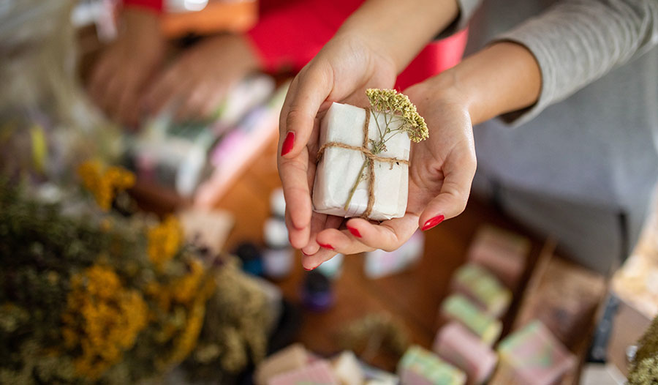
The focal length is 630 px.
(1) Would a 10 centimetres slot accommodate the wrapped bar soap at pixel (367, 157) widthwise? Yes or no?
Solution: yes
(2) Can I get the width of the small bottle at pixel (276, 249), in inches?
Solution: 1.2 inches
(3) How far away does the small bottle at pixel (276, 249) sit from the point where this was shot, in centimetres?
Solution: 66.1 centimetres
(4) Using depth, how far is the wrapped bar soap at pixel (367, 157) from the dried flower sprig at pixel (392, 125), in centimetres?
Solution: 2.5 centimetres
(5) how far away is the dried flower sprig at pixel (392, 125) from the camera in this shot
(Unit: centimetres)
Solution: 39.2 centimetres
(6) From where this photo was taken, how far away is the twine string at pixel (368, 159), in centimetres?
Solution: 39.1 centimetres
